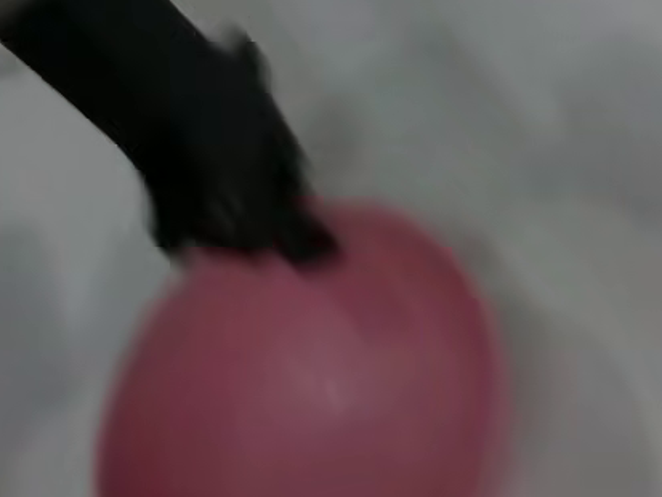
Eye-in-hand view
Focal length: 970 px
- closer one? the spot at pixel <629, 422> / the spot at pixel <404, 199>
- The nearer one is the spot at pixel <629, 422>.
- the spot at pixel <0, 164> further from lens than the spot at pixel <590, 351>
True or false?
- True
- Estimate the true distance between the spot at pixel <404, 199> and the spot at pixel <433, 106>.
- Approximately 2.2 in.
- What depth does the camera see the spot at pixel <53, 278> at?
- I'd say 19.3 in.
